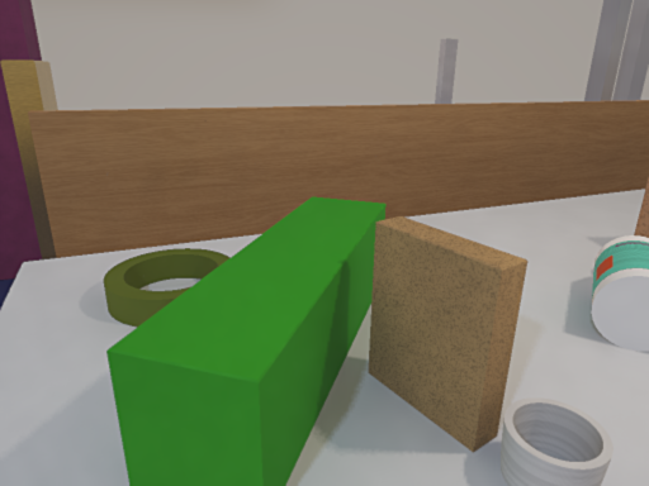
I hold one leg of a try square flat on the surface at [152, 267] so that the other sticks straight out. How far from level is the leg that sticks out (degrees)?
0°.
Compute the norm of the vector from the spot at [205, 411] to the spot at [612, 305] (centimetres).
28.9 cm.
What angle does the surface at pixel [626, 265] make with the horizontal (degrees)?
24°.
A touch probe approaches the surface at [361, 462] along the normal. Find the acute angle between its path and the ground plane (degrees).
90°.
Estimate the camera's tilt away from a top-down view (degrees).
70°.
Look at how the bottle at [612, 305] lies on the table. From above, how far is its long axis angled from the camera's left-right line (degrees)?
61°.
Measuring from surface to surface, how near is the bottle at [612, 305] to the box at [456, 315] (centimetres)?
13.9 cm.
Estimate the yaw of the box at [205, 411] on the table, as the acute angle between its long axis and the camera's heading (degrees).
17°.
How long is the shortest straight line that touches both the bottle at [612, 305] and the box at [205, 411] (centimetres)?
16.0 cm.
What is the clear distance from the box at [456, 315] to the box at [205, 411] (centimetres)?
1.8 cm.
